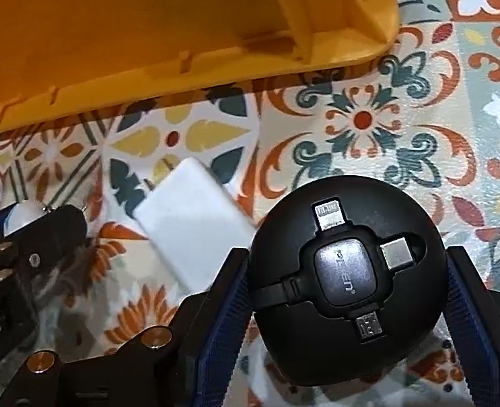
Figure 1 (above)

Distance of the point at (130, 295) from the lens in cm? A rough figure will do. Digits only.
18
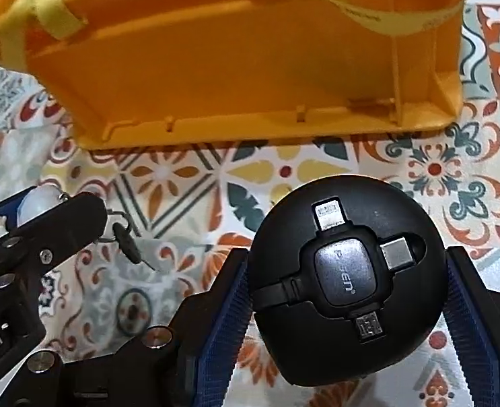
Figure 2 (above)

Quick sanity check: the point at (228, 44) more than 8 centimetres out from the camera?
Yes
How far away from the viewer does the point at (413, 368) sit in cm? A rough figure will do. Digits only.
19
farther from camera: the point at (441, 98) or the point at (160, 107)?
point at (160, 107)
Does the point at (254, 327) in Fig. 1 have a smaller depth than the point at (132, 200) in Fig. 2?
Yes
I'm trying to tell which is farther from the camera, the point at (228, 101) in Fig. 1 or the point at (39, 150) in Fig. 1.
point at (39, 150) in Fig. 1
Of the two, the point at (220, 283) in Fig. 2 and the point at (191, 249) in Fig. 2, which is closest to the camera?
point at (220, 283) in Fig. 2
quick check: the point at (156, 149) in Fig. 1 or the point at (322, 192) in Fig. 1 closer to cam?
point at (322, 192) in Fig. 1
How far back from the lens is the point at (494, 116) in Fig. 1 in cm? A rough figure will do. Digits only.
15
